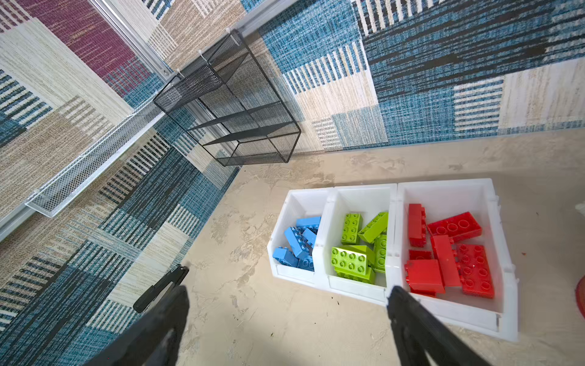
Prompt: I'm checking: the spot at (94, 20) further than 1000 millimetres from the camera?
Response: nope

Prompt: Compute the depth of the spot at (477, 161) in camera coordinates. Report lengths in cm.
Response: 39.4 centimetres

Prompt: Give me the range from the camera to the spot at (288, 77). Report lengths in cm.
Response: 54.7 centimetres

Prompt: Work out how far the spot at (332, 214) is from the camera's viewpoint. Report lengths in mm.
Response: 399 millimetres

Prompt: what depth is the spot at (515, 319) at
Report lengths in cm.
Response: 22.3 centimetres

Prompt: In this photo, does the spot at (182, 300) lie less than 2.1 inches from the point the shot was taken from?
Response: nope

